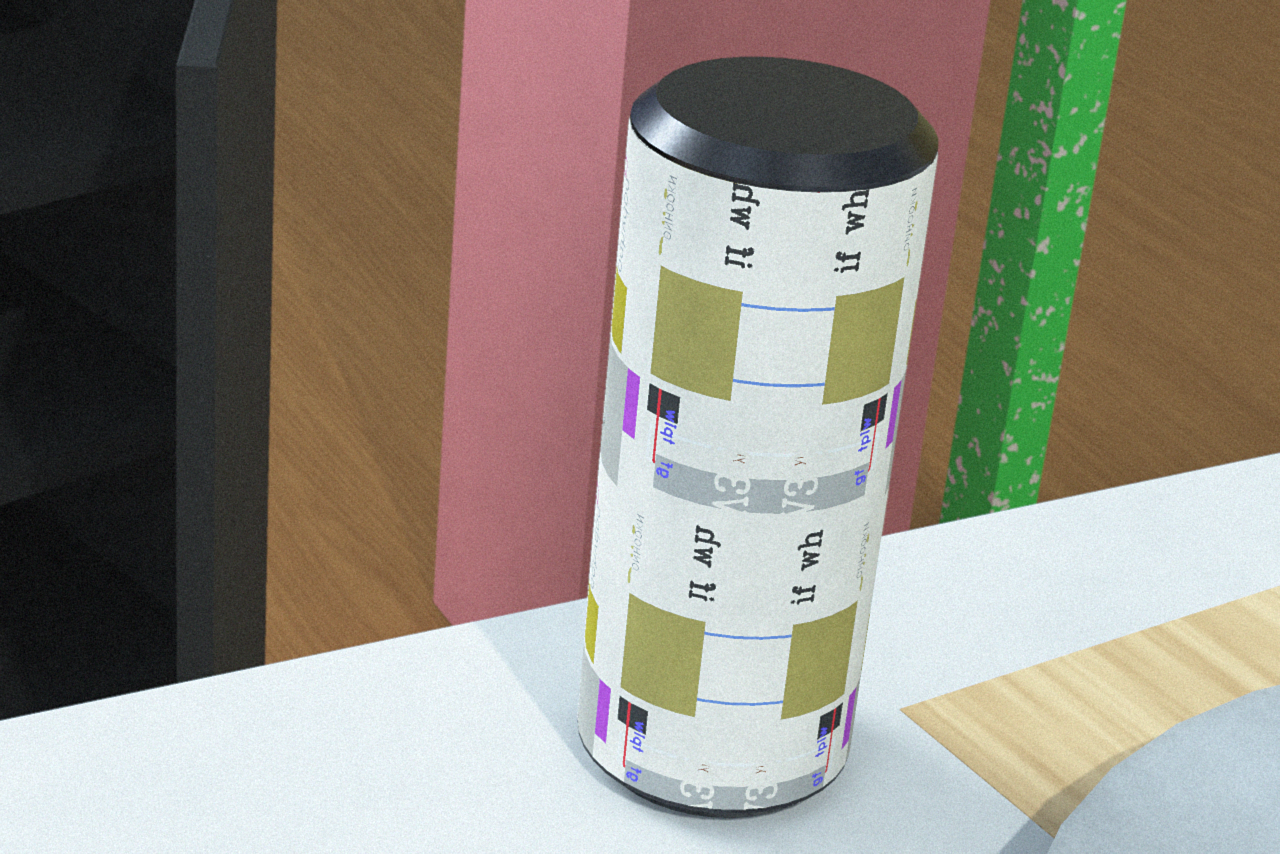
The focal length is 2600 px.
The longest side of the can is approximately 5 inches.
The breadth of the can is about 2 inches.
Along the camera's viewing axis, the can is 17 inches out.
